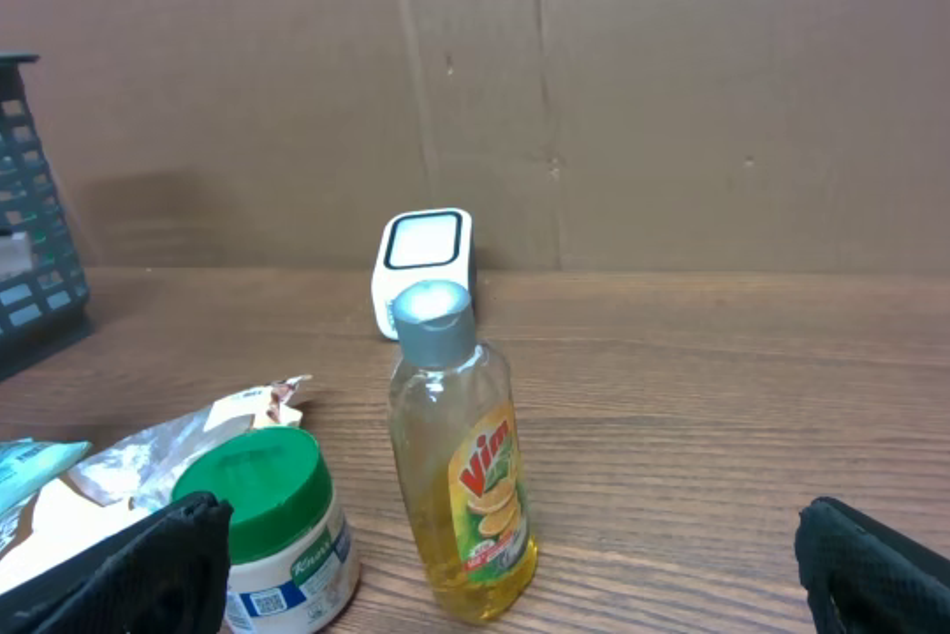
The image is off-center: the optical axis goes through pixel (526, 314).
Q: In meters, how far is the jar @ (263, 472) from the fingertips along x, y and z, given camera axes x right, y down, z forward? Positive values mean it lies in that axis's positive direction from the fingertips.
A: (-0.120, 0.038, 0.165)
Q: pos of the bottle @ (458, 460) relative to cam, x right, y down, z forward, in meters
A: (-0.027, 0.059, 0.230)
